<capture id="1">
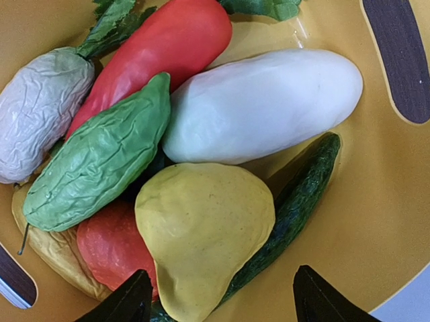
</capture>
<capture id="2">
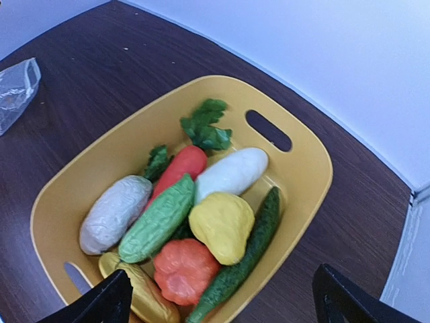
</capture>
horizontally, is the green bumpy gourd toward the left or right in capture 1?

left

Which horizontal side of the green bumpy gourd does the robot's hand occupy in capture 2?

right

